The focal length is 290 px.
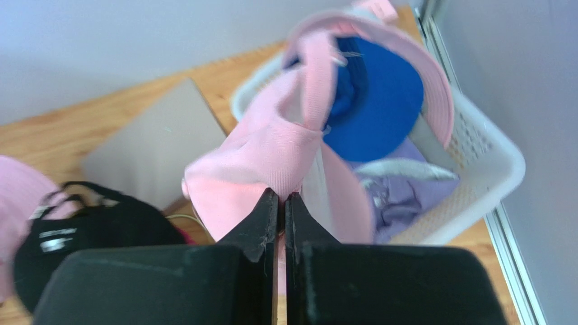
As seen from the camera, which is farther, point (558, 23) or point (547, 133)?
point (547, 133)

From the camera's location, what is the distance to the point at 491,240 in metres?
0.42

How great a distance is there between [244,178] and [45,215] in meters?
0.34

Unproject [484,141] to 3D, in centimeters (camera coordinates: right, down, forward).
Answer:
(26.2, -2.6, 38.0)

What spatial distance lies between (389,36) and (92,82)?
0.61 meters

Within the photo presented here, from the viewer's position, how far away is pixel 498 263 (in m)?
0.42

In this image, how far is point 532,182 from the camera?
357 millimetres

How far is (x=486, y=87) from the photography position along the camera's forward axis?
1.361 feet

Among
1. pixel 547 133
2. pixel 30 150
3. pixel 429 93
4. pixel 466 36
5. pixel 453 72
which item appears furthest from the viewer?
pixel 30 150

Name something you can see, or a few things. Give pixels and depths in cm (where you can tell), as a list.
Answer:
- lavender cap (400, 197): 41.7 cm
- blue cap (380, 102): 43.4 cm
- pink cap (265, 156): 14.0 cm
- white mesh basket (495, 162)

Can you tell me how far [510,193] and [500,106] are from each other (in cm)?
12.2

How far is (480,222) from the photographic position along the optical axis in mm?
434

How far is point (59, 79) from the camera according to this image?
60.3 centimetres

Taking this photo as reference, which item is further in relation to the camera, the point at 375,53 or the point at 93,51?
the point at 93,51

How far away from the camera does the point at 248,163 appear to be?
0.14 metres

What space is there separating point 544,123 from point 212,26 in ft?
1.69

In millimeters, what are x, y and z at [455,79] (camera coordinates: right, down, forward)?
(287, -138, 486)

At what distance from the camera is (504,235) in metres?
0.42
